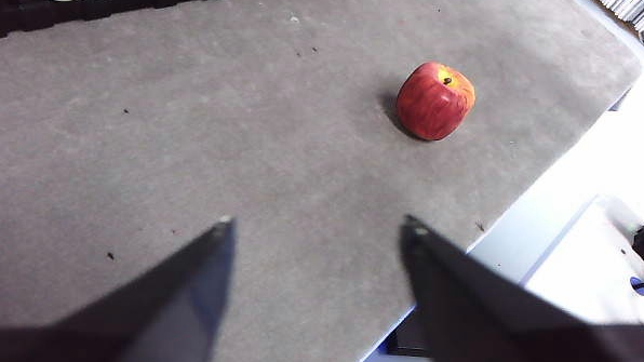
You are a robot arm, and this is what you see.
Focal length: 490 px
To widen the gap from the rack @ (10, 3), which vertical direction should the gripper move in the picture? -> down
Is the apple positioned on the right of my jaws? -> Yep
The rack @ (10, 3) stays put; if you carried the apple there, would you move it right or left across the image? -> left
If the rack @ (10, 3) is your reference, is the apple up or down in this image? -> down
